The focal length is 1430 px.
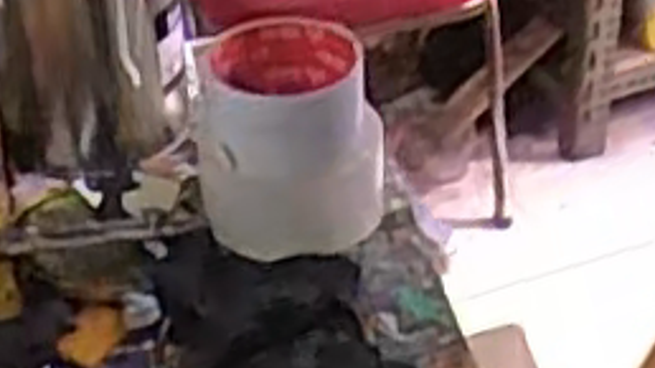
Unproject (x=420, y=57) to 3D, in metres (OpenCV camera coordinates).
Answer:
(0.167, -0.229, 2.577)

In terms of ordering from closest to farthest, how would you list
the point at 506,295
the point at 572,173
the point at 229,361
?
the point at 229,361 → the point at 506,295 → the point at 572,173

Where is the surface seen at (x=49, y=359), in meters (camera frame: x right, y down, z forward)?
(-0.129, 0.081, 0.664)

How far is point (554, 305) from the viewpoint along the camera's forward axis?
2025mm

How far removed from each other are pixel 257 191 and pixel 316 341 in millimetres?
106

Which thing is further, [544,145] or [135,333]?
[544,145]

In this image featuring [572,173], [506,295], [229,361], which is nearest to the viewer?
[229,361]

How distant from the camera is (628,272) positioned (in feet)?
6.856

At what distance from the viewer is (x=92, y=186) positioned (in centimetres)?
76.8

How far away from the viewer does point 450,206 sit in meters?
2.163

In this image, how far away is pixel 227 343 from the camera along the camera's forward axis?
2.123 feet

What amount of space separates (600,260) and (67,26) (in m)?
1.435

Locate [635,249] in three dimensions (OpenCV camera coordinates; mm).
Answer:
(449, 96, 2100)

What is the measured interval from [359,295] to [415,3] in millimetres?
1164

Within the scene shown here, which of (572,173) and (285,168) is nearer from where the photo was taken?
(285,168)

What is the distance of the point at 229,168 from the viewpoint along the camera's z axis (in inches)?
28.15

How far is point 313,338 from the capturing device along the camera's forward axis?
65.6 cm

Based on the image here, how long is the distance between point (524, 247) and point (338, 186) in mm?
1375

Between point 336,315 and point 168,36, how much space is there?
7.97 inches

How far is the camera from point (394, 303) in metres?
0.702

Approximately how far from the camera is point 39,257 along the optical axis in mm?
674

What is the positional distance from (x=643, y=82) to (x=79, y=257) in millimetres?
1706

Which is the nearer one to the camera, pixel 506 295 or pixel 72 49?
pixel 72 49
